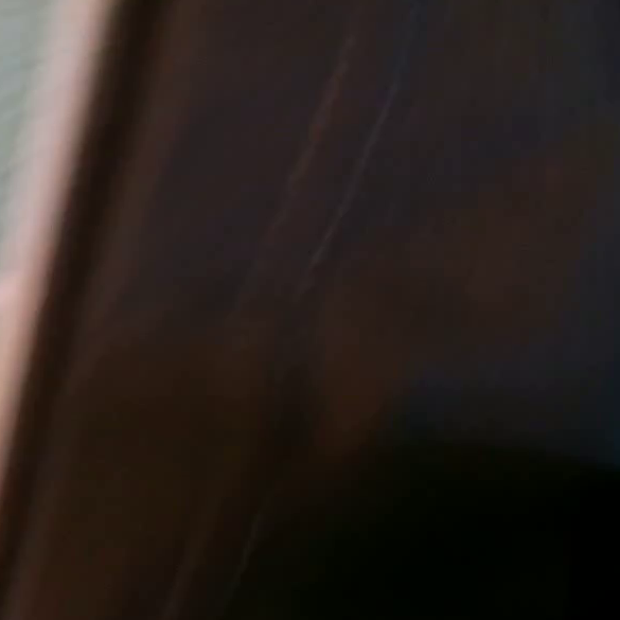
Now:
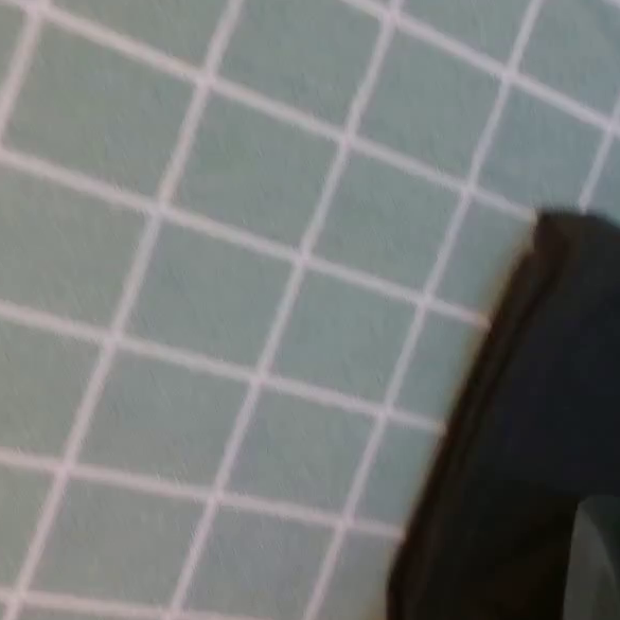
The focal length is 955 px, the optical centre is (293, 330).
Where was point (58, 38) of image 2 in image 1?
out of view
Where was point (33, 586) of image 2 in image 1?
out of view
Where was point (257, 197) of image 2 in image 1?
out of view
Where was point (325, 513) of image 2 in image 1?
out of view
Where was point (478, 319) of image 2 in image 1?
out of view
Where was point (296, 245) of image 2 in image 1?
out of view
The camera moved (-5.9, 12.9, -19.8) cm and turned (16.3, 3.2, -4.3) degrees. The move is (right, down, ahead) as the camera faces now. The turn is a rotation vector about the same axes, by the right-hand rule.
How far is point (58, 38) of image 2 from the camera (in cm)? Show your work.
In image 1: out of view, so can't triangulate
Estimated depth ≈ 25.3 cm
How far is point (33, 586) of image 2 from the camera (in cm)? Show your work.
In image 1: out of view, so can't triangulate
Estimated depth ≈ 27.3 cm
